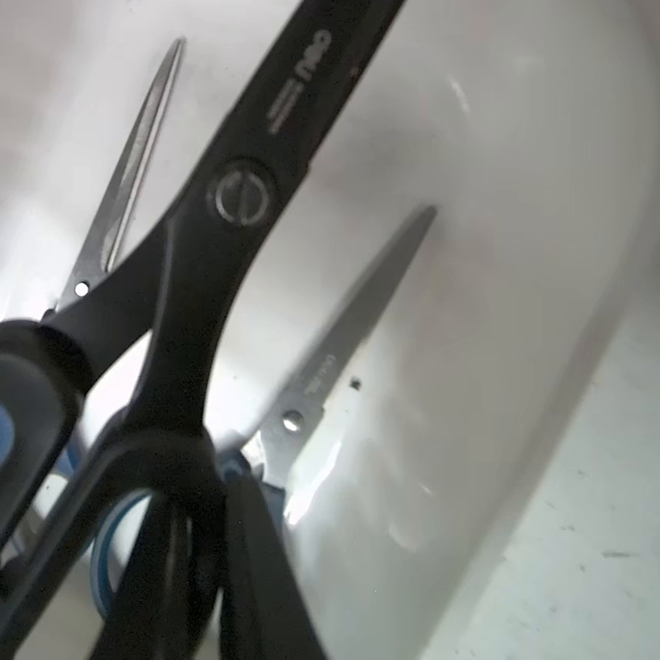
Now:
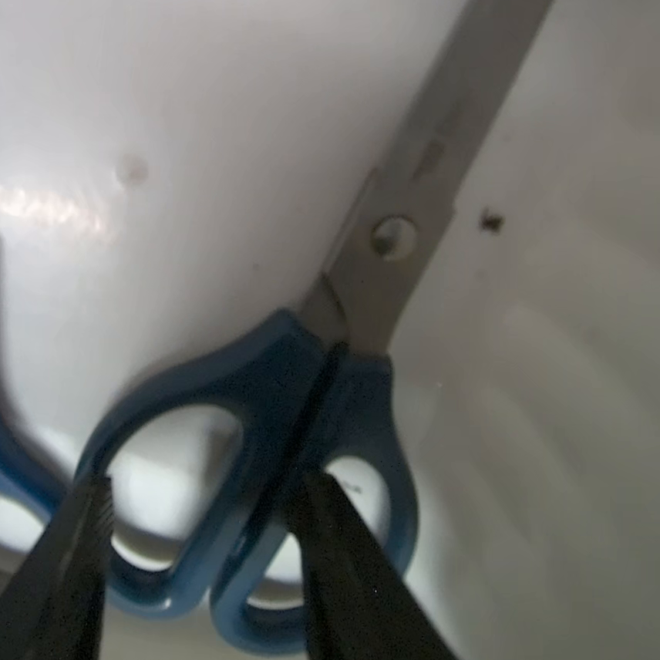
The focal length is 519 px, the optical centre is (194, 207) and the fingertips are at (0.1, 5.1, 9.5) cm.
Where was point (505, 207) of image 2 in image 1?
[362, 377]
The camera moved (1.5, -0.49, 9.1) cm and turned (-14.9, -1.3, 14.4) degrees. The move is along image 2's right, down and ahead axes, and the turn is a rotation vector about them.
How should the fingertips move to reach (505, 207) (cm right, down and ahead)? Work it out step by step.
Match in image 1: (362, 377)
Lens distortion: small
Corrected for the turn = (362, 377) rotated by (14.9, 1.3, -14.4) degrees = (388, 192)
Parallax in x = 388 - 505 = -117 px
Pixels from centre = 388 - 194 = 194 px
Depth = (focal length * move right - pixels from centre * move ahead) / parallax = (519 * 1.5 - 194 * 9.1) / (-117) = (778.5 - 1765.4) / (-117) = -986.9 / (-117) = 8.4 cm
Right of the camera = (x - centre x) * depth / focal length = (505 - 194) * 8.4 / 519 = 5.0 cm
Down from the camera = (y - centre y) * depth / focal length = (207 - 207) * 8.4 / 519 = 0.0 cm
From the fingertips = (right, down, depth) - fingertips = (5.0, 0.0, 8.4) - (0.1, 5.1, 9.5) = (4.9, -5.1, -1.1) cm
If I closed now, would that point be between the fingertips? no
